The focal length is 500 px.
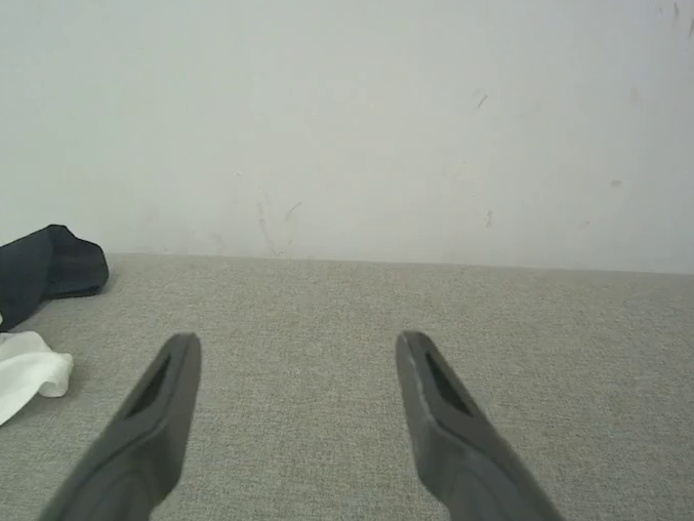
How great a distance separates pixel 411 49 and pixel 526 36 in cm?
10.9

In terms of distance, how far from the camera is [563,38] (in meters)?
0.506

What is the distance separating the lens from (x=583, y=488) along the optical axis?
24.1 centimetres

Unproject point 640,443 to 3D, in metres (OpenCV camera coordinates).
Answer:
(0.157, 0.098, 0.267)

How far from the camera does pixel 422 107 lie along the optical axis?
21.46 inches

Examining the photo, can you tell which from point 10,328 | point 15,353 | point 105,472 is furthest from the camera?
point 10,328

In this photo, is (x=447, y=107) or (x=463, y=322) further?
(x=447, y=107)

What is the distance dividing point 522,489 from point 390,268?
40.5 cm

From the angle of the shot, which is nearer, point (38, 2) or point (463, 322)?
point (463, 322)

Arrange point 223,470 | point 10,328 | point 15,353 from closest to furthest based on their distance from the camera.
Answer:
point 223,470 → point 15,353 → point 10,328

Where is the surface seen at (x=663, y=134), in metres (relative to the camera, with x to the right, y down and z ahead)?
(0.324, -0.128, 0.539)

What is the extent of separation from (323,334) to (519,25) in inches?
14.19

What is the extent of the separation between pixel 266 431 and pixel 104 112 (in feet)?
1.515

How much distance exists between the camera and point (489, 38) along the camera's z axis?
51.1 cm

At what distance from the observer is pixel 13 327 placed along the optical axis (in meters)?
0.371

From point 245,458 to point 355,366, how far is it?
0.315 feet

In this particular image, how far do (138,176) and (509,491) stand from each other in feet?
2.033

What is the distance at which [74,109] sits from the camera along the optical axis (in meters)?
0.573

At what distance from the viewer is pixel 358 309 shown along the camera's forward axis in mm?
391

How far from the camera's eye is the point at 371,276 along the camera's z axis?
1.483 ft

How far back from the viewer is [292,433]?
0.270 metres

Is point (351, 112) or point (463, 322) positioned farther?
point (351, 112)

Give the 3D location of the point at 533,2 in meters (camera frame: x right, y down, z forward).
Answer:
(0.172, -0.239, 0.494)
